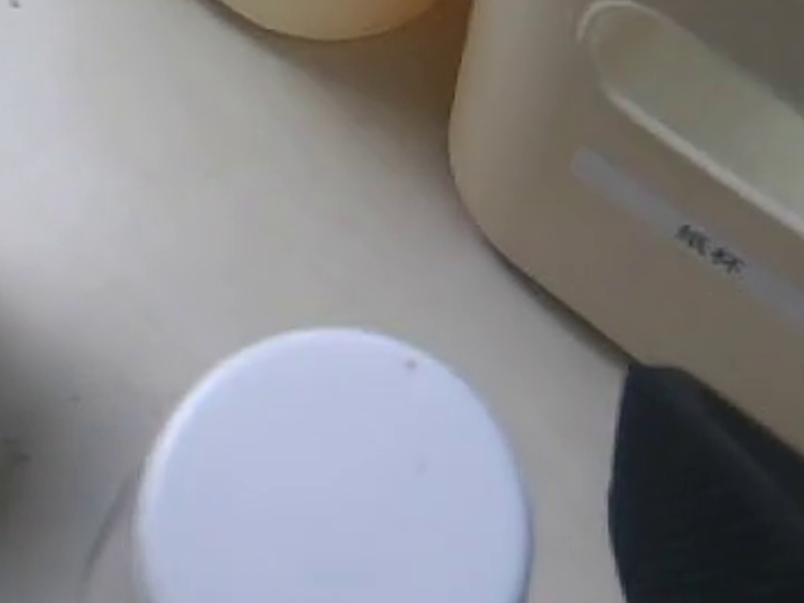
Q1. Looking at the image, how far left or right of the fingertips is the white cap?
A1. 0.3 centimetres right

